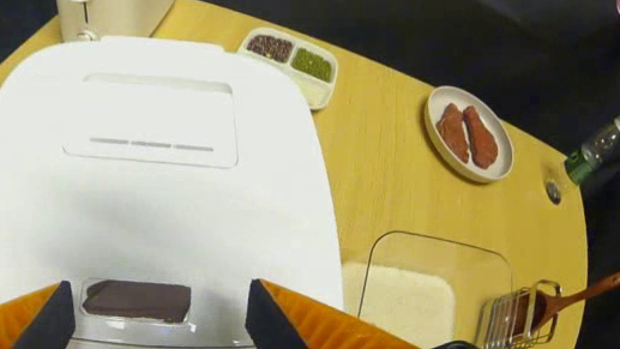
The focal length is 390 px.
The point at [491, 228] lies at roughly 53 cm from the camera.
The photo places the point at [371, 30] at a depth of 70 cm.
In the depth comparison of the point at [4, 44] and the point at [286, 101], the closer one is the point at [286, 101].
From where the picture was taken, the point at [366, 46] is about 73 cm away.
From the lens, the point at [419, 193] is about 51 cm away.
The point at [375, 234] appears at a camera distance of 45 cm.
